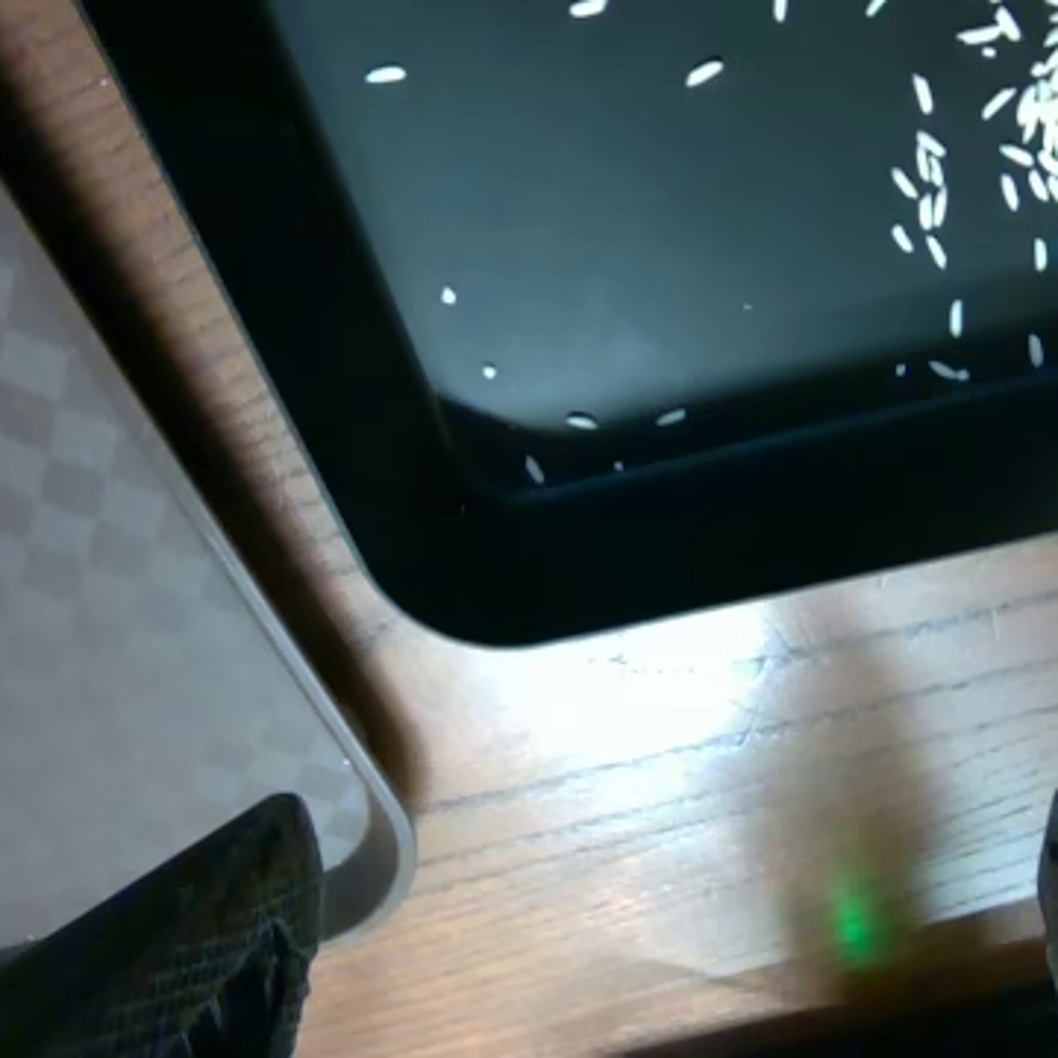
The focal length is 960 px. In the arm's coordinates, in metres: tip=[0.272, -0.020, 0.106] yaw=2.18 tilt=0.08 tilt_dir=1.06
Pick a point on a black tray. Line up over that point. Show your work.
Black tray: at (648, 218)
Where the gripper would land: (645, 419)
Error right in the image ~ 0.000 m
Error up in the image ~ 0.040 m
Image right, in the arm's axes = (cos(yaw), sin(yaw)) = (cos(2.18), sin(2.18)) = (-0.572, 0.820)
Image up, in the arm's axes = (-sin(yaw), cos(yaw)) = (-0.820, -0.572)
Move = error right * image right + error up * image up = 0.000 * (-0.572, 0.820) + 0.040 * (-0.820, -0.572) = (-0.033, -0.023) m
Target = tip + move = (0.272, -0.020) + (-0.033, -0.023) = (0.239, -0.043) m
Length of the move = sqrt((-0.033)**2 + (-0.023)**2) = 0.040 m
Lined up before moving (within 0.02 m)? 0.040 >= 0.02, so no
